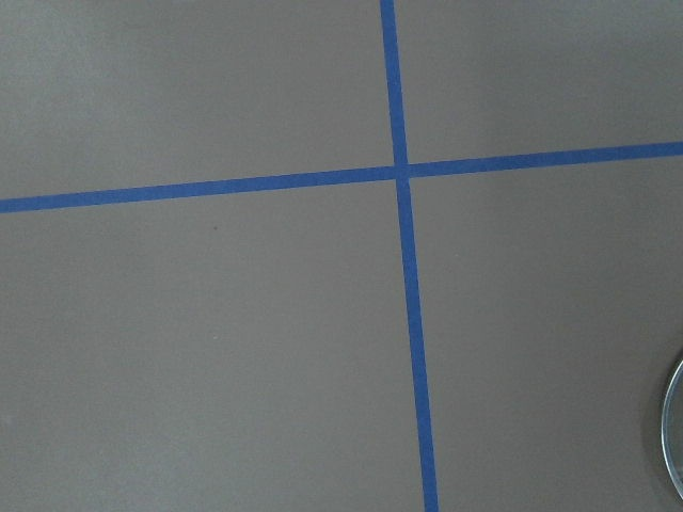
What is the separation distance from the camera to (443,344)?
364 mm

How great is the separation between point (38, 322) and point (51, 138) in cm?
14.0

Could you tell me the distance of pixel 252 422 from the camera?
0.368m

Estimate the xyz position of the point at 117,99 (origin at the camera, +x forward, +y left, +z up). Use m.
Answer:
(0.372, 0.168, 0.119)

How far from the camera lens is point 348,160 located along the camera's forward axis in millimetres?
367

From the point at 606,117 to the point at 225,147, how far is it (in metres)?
0.281

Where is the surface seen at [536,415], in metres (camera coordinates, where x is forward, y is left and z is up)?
(0.362, -0.142, -0.115)

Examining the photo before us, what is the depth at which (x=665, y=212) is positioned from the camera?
36.0cm

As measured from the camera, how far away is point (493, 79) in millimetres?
364

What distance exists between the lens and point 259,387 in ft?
1.207

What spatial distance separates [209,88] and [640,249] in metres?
0.339

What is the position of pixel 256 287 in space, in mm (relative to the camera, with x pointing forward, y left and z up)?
(368, 63, -22)

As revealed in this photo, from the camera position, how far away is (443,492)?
36.4 cm

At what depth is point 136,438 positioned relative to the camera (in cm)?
37.0

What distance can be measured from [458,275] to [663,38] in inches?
9.04

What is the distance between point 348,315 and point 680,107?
0.941 feet

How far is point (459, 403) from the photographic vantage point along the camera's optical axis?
1.193 feet

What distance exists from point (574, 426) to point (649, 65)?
27.0 centimetres
